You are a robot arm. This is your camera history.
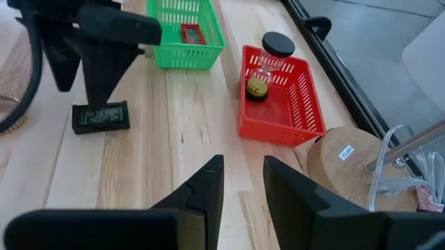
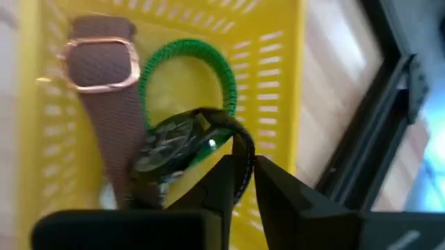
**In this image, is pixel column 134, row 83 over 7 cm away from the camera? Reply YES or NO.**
YES

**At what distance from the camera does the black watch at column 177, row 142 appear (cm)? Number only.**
9.4

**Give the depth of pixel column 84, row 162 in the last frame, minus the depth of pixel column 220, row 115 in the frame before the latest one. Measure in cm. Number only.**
-22.2

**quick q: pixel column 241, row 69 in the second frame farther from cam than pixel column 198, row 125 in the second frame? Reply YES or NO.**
YES

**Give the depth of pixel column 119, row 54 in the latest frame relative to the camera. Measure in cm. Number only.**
8.6

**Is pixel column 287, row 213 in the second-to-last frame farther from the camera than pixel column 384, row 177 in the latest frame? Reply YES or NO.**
NO

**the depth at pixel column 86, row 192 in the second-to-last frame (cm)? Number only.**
23.3

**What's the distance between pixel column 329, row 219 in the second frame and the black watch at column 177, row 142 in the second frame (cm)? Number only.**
6.5

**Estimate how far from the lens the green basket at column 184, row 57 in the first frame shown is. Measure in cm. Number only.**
35.1

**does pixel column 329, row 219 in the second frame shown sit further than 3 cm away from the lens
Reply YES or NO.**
YES

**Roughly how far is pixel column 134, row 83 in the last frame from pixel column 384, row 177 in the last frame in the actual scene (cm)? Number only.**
28.7

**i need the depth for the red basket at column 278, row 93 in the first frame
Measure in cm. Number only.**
39.6

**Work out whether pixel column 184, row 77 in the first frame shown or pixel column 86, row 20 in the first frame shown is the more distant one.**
pixel column 184, row 77 in the first frame shown

